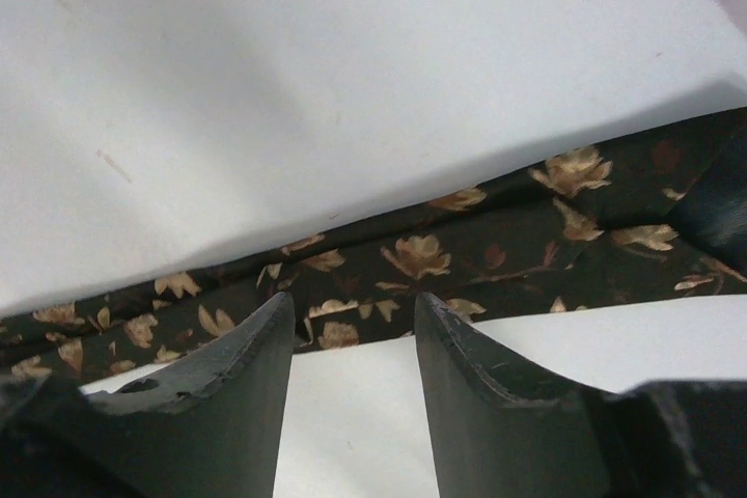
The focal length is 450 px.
Approach-axis distance from fingertips to the fabric located at (639, 220), please. [inches] Tell me briefly. -> I'd say 1.9 inches.
Must the jaws be moved left so they line up with the fabric located at (639, 220)? Yes or no? -> No
